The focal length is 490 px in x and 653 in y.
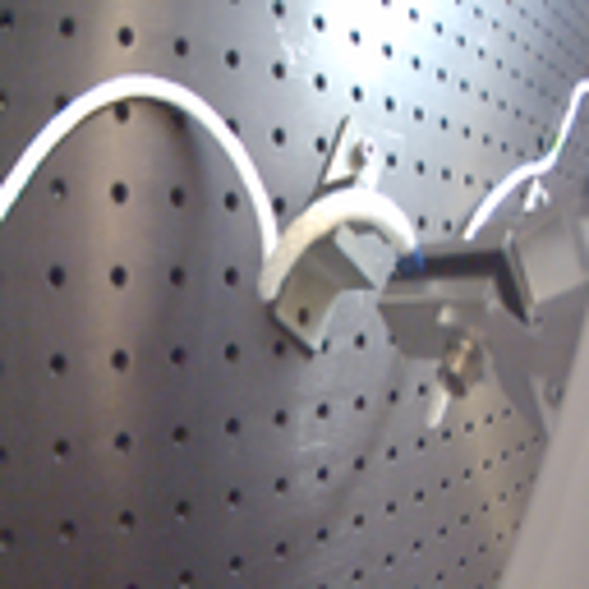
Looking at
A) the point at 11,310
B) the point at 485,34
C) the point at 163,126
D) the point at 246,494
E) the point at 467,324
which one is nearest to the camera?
the point at 467,324

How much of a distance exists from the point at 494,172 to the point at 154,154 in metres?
0.234

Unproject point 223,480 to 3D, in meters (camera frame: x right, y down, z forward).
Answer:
(-0.032, 0.058, 0.198)

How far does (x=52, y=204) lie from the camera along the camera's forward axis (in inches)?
6.21

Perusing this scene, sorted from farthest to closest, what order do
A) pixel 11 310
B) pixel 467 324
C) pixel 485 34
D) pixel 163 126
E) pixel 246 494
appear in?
pixel 485 34
pixel 246 494
pixel 163 126
pixel 11 310
pixel 467 324

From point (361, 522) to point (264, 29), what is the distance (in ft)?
0.629

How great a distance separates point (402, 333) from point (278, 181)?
0.100 metres

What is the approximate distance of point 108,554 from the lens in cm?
16.8

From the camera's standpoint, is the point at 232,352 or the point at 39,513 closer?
the point at 39,513

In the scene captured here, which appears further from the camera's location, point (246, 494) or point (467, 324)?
point (246, 494)

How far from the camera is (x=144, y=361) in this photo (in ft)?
0.587

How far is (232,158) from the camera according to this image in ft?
0.631

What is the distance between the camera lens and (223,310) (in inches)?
7.80

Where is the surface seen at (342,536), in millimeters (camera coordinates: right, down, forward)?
(22, 91, 235)

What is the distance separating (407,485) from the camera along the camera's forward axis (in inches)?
10.35

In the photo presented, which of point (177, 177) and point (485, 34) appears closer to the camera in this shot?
point (177, 177)

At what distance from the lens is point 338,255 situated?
0.669ft

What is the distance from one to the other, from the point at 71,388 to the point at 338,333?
124mm

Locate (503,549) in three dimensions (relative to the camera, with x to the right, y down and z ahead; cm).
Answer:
(15.7, 14.5, 33.0)

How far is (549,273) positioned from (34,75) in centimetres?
17.3

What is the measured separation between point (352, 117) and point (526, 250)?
140mm

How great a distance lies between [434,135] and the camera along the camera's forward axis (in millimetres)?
275

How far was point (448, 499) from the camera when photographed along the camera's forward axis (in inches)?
11.24
